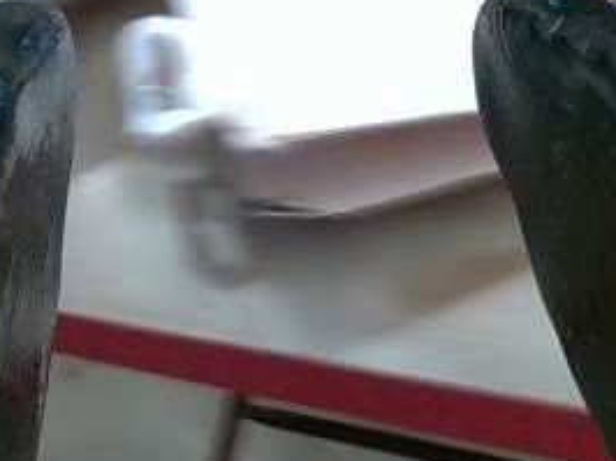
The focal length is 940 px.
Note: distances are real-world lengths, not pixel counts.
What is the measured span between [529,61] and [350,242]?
107mm

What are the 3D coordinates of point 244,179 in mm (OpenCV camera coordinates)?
(-14, -11, 201)

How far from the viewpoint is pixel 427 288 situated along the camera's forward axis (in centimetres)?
18.0

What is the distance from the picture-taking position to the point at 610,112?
72 mm

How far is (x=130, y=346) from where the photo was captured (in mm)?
190

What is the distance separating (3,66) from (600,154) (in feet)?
0.15

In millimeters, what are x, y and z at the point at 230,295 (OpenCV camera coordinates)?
(-16, 13, 188)

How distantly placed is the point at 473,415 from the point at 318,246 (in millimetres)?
46

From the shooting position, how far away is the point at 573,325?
8.5 centimetres

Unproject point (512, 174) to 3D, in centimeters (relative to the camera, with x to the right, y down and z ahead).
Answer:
(2.0, -0.6, 9.6)

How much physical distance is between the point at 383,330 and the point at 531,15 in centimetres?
9.7

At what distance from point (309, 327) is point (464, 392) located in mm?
31

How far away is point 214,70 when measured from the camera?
0.676ft

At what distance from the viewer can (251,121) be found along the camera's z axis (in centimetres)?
19.0

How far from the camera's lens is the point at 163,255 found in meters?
0.20

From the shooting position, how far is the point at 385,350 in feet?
0.57

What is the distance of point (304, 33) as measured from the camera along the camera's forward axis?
8.20 inches
